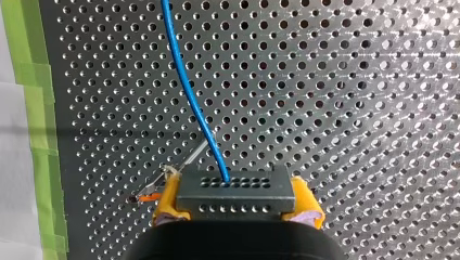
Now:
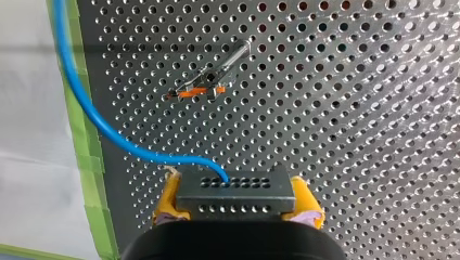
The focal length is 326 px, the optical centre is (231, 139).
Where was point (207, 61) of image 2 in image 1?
[176, 146]
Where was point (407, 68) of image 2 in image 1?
[357, 159]
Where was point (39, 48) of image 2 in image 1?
[13, 129]
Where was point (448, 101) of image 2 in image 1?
[397, 189]
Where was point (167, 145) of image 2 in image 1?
[134, 225]
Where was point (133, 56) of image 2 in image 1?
[105, 140]
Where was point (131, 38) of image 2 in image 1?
[104, 124]
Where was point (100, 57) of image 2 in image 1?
[72, 140]
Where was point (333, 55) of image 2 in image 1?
[291, 146]
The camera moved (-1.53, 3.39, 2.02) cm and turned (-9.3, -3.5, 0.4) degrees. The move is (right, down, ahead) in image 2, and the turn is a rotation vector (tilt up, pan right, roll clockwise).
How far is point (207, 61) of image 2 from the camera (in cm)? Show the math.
Same point in image 1: (176, 146)
Lens distortion: small
Corrected for the turn = (176, 146) rotated by (9.3, 3.5, -0.4) degrees = (196, 93)
Disparity in y = 93 - 61 = 32 px
Pixels from centre = 93 - 139 = -46 px
Depth = (focal length * move down - pixels from centre * move ahead) / disparity = (326 * 3.39 - (-46) * 2.02) / 32 = (1105.14 - (-92.92)) / 32 = 1198.06 / 32 = 37.4 cm
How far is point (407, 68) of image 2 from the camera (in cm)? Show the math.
Same point in image 1: (357, 159)
Lens distortion: small
Corrected for the turn = (357, 159) rotated by (9.3, 3.5, -0.4) degrees = (381, 105)
Disparity in y = 105 - 68 = 37 px
Pixels from centre = 105 - 139 = -34 px
Depth = (focal length * move down - pixels from centre * move ahead) / disparity = (326 * 3.39 - (-34) * 2.02) / 37 = (1105.14 - (-68.68)) / 37 = 1173.82 / 37 = 31.7 cm
